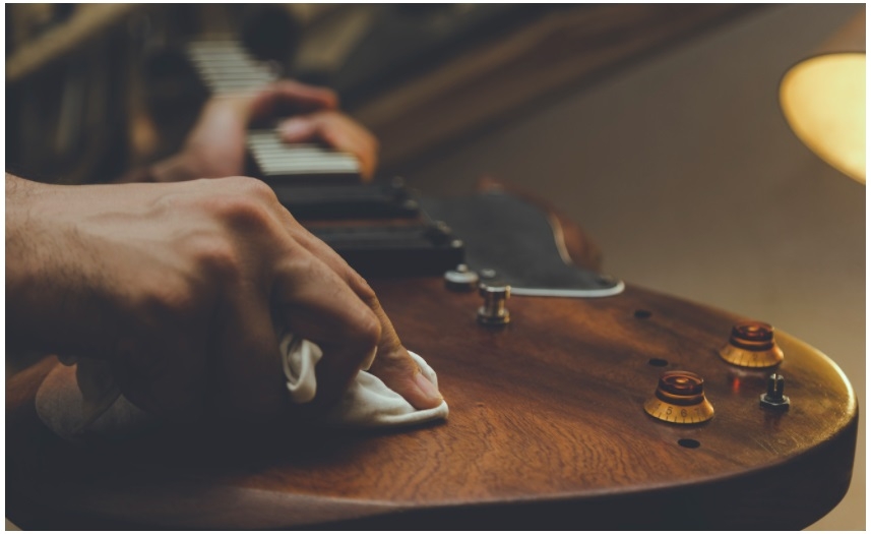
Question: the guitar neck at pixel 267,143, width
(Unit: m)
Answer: Edge to edge, the guitar neck at pixel 267,143 spans 0.045 m.

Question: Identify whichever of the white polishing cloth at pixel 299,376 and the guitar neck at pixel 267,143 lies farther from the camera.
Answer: Between the white polishing cloth at pixel 299,376 and the guitar neck at pixel 267,143, the one lying at greater depth is the guitar neck.

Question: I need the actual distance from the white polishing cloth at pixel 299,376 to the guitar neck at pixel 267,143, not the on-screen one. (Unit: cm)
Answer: As the crow flies, the white polishing cloth at pixel 299,376 to the guitar neck at pixel 267,143 is 47.8 cm.

